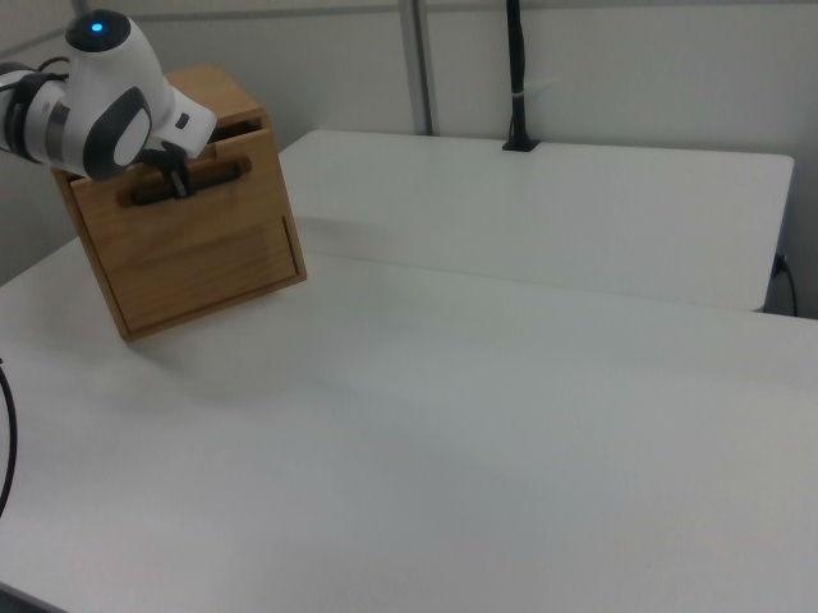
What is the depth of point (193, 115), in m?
0.98
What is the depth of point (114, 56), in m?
0.83
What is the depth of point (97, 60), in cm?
83.1
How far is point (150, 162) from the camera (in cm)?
103.5
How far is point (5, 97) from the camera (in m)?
0.84
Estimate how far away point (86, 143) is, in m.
0.84
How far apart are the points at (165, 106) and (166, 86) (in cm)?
2.6
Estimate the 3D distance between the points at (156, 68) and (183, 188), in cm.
20.6
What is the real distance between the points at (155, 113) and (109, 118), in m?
0.10
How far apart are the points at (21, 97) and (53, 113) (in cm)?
4.2
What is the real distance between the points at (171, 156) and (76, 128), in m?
0.20
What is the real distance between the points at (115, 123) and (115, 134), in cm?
1.2
